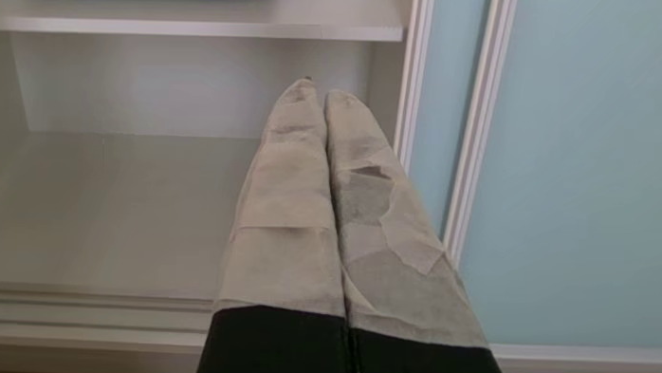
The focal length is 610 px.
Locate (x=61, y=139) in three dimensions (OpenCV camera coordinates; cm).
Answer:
(-55.7, -9.6, 119.7)

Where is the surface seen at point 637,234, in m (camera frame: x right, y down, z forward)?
(0.401, 0.062, 0.854)

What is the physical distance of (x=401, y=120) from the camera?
705mm

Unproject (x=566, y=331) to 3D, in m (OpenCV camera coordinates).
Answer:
(0.341, 0.211, 0.951)

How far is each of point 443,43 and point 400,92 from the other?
7.3 centimetres

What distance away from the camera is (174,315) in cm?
90.3

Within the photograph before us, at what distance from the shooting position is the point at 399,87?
70.3cm

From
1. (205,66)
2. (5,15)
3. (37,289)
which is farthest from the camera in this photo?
(205,66)

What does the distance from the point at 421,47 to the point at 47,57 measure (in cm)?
82.1

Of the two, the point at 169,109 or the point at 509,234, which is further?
the point at 169,109

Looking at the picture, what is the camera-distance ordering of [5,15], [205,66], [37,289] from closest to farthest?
[5,15], [37,289], [205,66]

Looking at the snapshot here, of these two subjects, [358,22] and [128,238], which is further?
[128,238]

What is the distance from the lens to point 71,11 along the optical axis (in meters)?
0.714

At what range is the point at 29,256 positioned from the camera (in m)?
0.956

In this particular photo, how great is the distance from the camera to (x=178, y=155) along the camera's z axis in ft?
3.961

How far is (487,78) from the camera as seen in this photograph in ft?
2.284

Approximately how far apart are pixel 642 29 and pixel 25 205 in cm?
97.9

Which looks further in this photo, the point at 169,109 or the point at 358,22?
the point at 169,109

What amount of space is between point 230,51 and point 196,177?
0.258 meters

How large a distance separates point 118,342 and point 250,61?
0.591m

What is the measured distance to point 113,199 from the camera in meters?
1.084

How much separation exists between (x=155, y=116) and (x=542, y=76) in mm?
799

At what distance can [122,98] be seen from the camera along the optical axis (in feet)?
3.945
